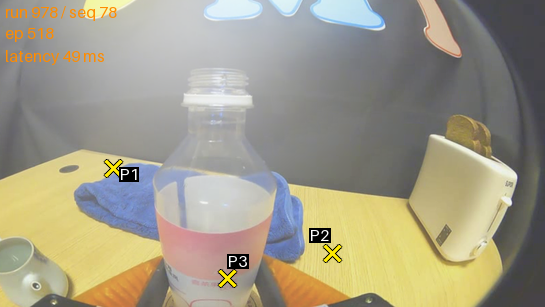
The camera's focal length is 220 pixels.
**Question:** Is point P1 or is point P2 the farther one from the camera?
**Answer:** point P1

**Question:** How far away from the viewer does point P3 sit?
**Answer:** around 90 millimeters

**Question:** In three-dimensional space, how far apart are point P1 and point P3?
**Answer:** around 493 millimeters

